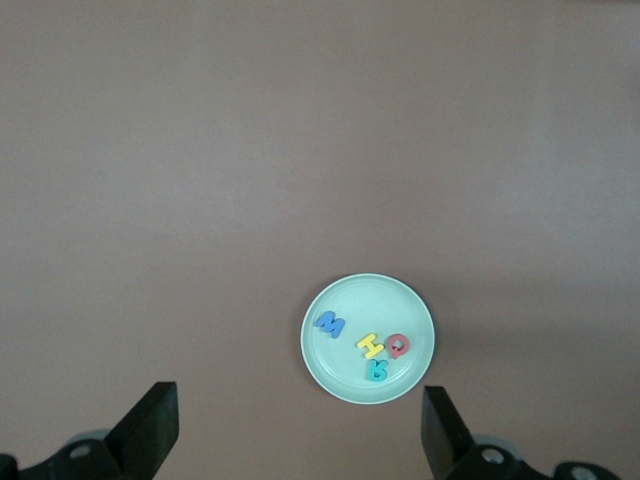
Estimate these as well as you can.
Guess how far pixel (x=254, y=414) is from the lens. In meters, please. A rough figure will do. 0.65 meters
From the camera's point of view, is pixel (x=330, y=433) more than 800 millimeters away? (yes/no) no
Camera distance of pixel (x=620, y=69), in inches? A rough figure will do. 24 inches
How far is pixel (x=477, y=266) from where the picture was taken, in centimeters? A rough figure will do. 63 centimeters
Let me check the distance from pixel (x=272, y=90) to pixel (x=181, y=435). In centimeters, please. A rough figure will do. 56 centimeters
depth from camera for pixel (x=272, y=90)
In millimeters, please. 634 millimeters
